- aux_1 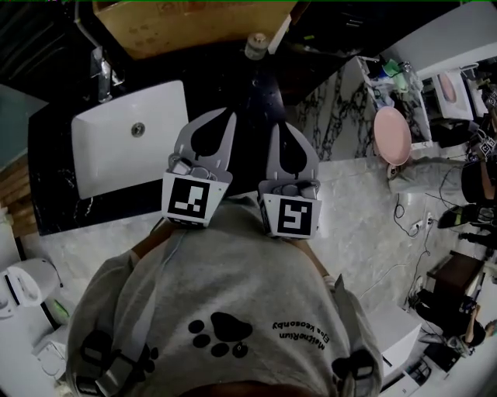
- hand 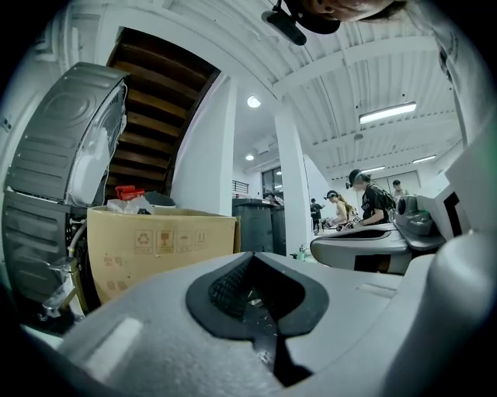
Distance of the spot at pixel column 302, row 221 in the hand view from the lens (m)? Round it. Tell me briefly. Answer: 1.2 metres or so.
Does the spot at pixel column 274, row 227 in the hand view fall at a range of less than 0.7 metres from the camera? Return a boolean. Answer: False
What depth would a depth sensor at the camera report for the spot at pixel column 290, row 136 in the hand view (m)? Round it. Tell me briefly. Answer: Close to 1.4 metres.
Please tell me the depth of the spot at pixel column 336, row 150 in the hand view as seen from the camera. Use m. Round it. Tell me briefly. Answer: Around 2.7 metres.
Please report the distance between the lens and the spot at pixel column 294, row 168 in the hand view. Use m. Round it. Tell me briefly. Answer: 1.3 metres from the camera.
